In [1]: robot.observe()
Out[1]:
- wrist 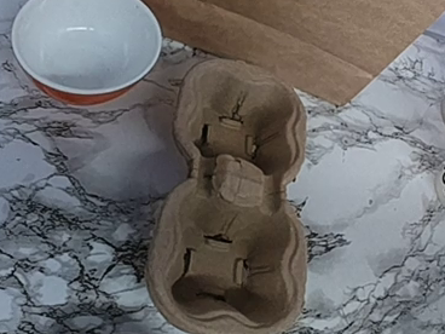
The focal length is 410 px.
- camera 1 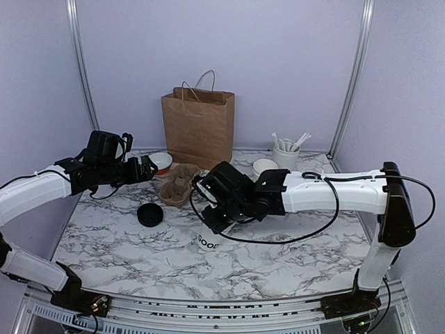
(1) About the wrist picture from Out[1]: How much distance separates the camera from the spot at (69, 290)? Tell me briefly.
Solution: Looks like 26.1 centimetres.
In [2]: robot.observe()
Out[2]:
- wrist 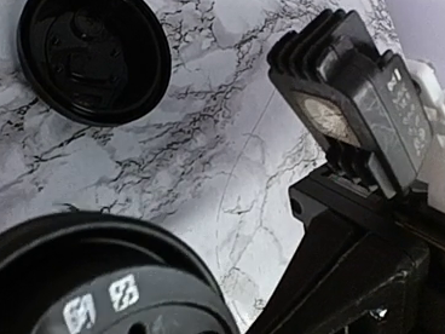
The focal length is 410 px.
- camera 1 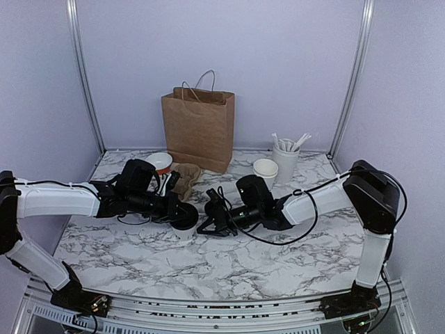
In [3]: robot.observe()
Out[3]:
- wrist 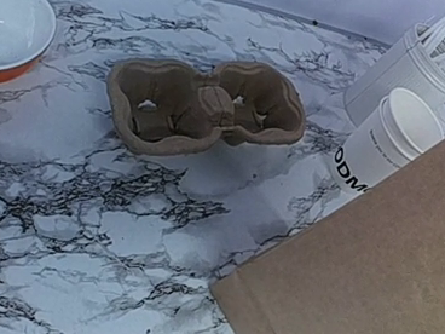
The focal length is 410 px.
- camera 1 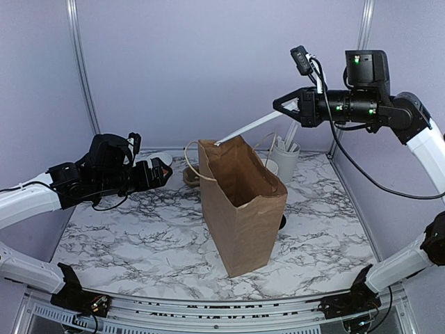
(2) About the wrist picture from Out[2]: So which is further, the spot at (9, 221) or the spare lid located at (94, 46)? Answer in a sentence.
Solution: The spare lid located at (94, 46) is more distant.
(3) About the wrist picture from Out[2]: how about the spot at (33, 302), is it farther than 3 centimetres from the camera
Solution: yes
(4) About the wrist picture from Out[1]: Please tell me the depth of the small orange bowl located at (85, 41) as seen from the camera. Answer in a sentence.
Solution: I'd estimate 32.5 centimetres.
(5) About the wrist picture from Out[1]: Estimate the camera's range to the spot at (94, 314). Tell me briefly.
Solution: Somewhere near 26.1 centimetres.
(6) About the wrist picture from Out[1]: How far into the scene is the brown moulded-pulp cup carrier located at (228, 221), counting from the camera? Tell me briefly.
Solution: 29.1 centimetres from the camera.
